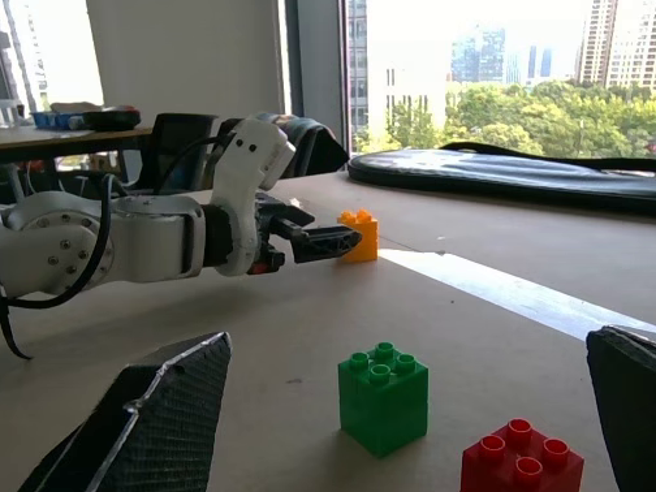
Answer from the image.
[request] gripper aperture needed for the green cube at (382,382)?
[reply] ~4.1cm
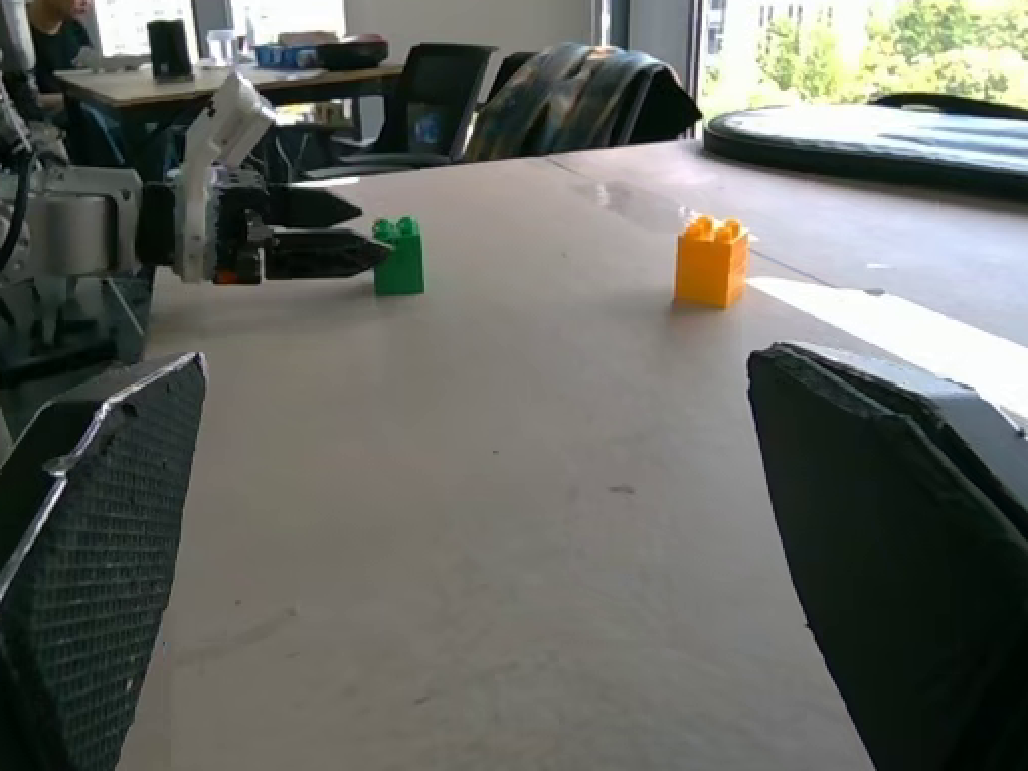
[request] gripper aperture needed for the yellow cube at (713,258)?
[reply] ~3.6cm
